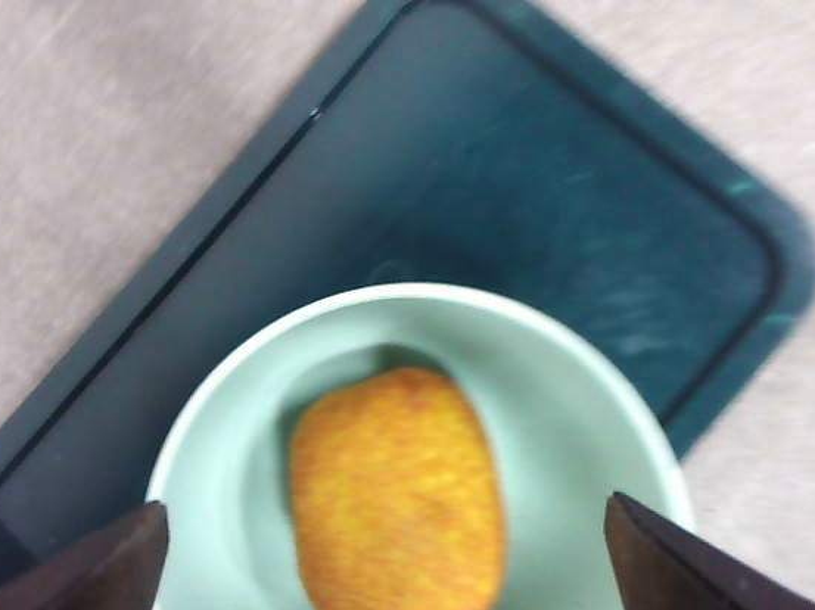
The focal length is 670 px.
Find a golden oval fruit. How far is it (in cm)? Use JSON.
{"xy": [397, 509], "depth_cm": 16.0}
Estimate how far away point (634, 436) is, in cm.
15.3
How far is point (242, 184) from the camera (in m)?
0.216
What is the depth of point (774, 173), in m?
0.207
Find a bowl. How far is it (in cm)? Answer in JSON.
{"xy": [571, 442], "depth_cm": 17.3}
